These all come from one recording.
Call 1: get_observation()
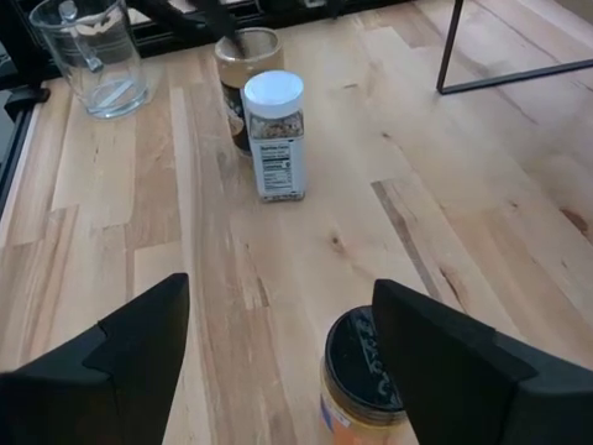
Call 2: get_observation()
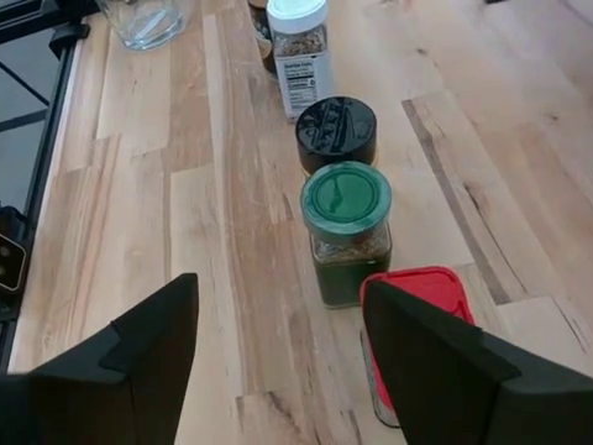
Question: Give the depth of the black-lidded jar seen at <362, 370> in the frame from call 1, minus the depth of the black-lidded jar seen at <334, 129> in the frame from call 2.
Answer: -2.3 inches

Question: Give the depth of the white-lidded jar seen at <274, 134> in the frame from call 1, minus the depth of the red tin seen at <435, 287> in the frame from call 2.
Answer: 4.5 inches

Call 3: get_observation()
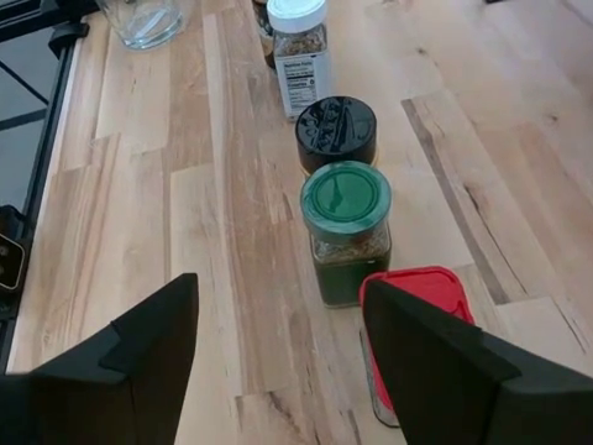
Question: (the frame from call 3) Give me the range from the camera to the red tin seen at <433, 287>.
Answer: 7.6 inches

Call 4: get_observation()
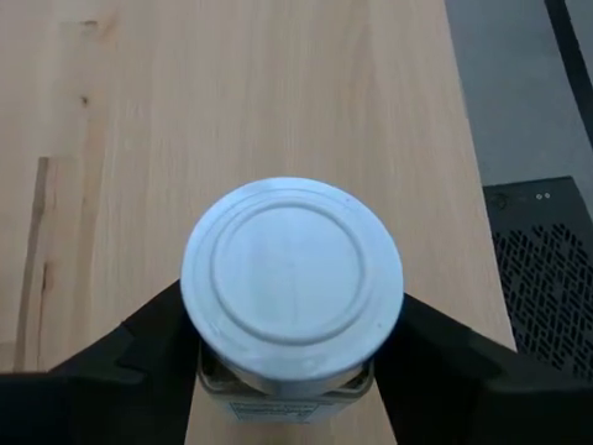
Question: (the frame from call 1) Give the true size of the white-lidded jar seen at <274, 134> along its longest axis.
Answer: 4.4 inches

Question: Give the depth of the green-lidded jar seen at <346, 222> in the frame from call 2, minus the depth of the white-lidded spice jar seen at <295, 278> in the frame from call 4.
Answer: 4.5 inches

